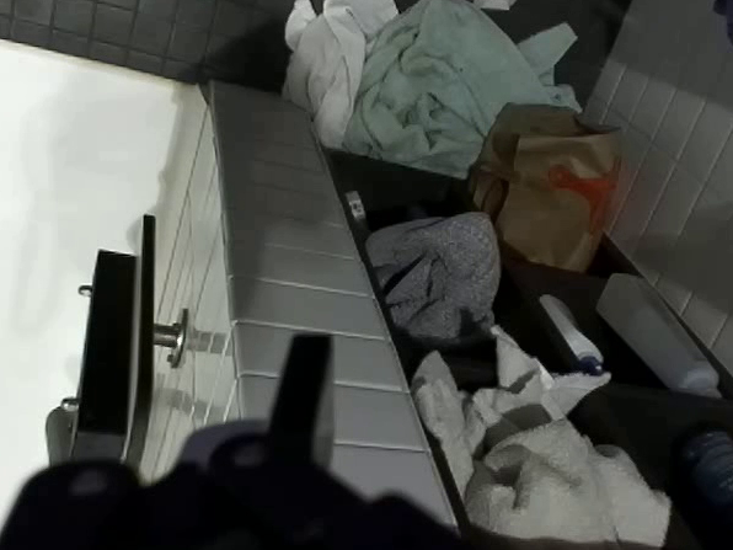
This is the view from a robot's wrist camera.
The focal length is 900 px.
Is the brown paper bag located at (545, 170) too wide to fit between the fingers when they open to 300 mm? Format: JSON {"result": false}
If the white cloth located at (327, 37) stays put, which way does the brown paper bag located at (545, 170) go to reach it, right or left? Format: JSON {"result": "left"}
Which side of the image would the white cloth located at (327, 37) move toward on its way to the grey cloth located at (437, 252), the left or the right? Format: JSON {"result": "right"}
